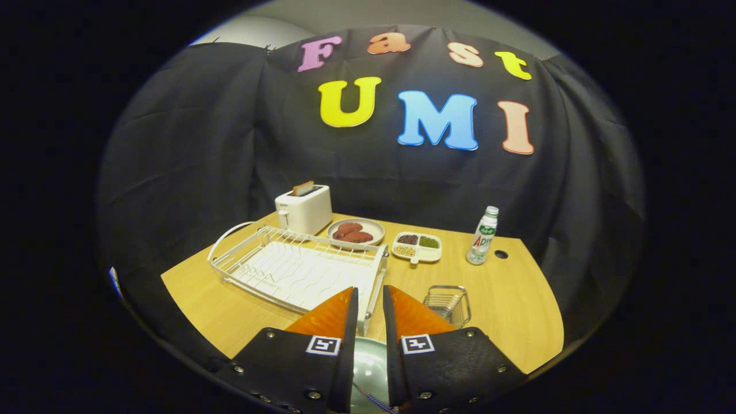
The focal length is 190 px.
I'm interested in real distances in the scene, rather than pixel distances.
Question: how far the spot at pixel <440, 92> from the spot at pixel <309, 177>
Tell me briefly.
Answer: 76.2 centimetres or so.

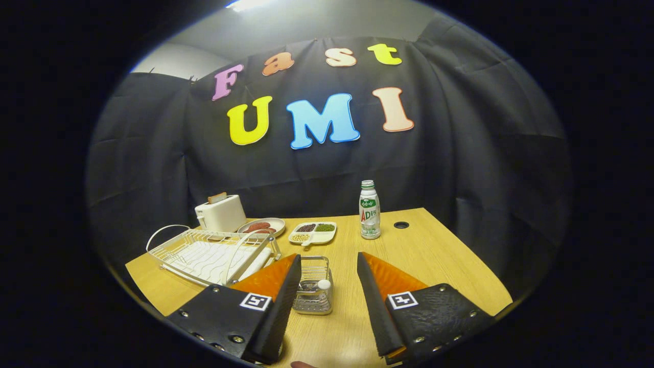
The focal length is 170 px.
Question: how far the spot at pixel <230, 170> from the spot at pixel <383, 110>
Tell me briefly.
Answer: 89.1 centimetres or so.

